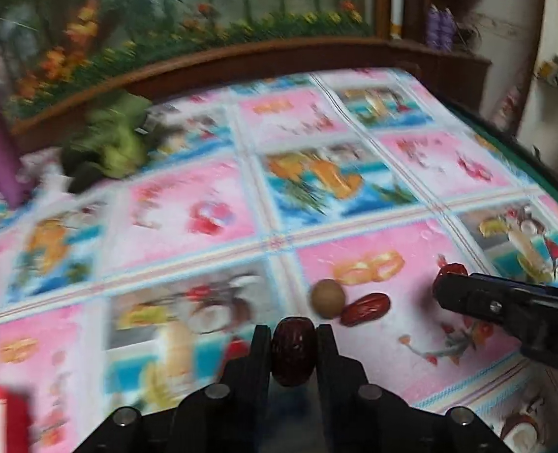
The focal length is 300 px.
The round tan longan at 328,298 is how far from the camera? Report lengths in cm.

16.0 cm

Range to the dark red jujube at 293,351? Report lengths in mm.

103 mm

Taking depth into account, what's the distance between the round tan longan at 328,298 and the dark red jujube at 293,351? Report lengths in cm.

6.1 cm

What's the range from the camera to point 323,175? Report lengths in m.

0.274 m

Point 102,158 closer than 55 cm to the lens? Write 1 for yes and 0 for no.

1

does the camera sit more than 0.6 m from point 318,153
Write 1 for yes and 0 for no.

0

